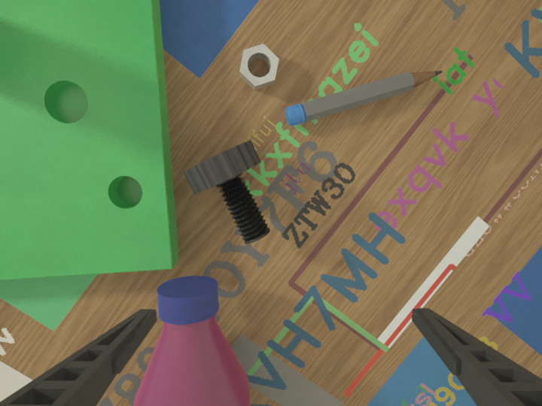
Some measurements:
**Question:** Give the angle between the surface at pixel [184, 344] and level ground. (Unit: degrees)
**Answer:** 24

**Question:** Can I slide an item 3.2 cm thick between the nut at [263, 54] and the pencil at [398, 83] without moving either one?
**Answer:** No.

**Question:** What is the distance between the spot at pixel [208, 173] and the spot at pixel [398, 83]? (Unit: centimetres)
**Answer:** 11.7

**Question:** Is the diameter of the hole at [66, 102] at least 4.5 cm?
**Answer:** No.

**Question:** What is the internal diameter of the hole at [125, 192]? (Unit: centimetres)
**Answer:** 1.7

